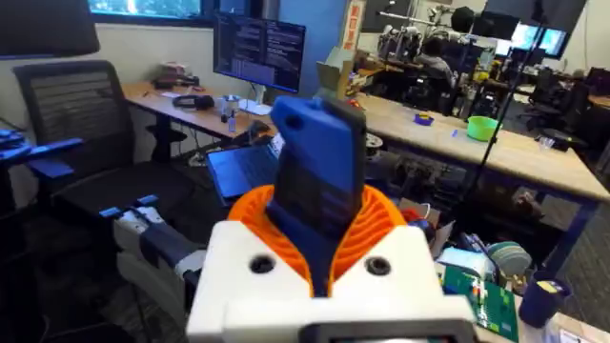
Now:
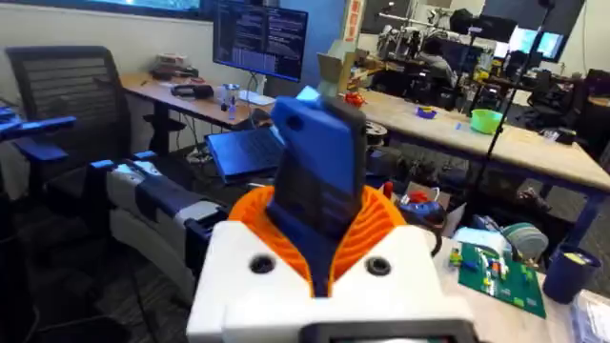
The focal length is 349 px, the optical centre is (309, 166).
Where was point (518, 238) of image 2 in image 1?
[501, 258]
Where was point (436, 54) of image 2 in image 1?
[435, 55]
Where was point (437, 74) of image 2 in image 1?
[437, 76]
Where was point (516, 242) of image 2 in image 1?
[499, 262]
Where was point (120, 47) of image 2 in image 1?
[122, 57]
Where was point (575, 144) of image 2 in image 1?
[570, 150]
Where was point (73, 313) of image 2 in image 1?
[81, 320]
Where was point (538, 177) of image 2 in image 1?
[532, 186]
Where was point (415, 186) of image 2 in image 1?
[407, 201]
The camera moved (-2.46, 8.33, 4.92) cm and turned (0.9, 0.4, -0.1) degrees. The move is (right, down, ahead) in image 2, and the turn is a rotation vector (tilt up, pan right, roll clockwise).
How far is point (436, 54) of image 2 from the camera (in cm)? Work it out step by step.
In image 1: (435, 55)
Lens distortion: small
Corrected for the turn = (435, 55) rotated by (-0.9, -0.4, 0.1) degrees = (432, 61)
Parallax in y = 61 − 54 = 7 px, too small to triangulate
Depth by eye ≈ 460.8 cm
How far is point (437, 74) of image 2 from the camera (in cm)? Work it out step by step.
In image 1: (437, 76)
Lens distortion: small
Corrected for the turn = (437, 76) rotated by (-0.9, -0.4, 0.1) degrees = (434, 82)
Parallax in y = 82 − 74 = 8 px, too small to triangulate
Depth by eye ≈ 438.7 cm
